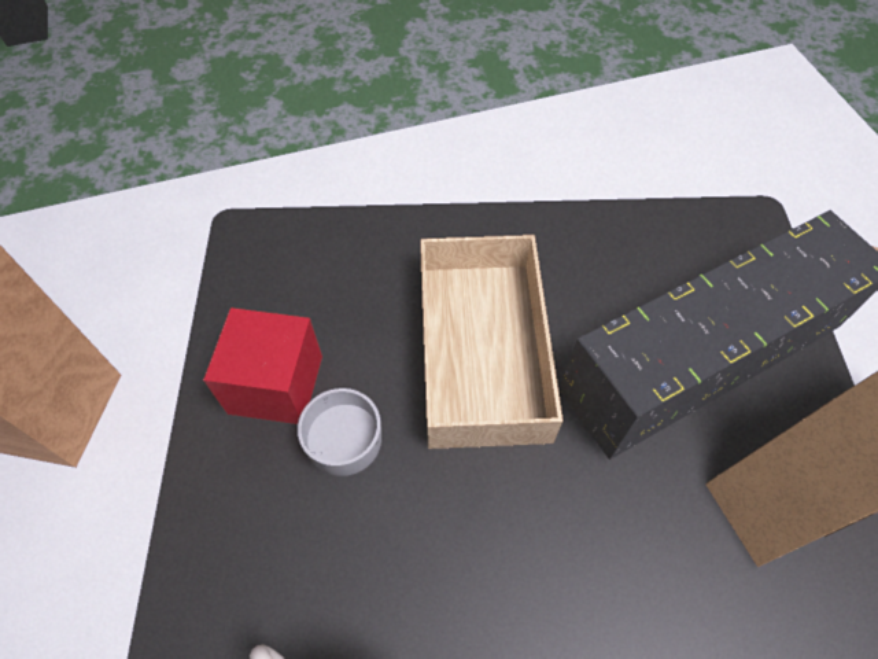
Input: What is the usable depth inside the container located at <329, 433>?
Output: 21 mm
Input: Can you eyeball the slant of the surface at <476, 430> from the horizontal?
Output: 88°
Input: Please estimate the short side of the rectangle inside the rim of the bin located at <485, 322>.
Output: 83 mm
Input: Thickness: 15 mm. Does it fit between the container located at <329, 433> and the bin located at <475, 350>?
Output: Yes
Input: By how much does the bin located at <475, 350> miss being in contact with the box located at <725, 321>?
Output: 10 mm
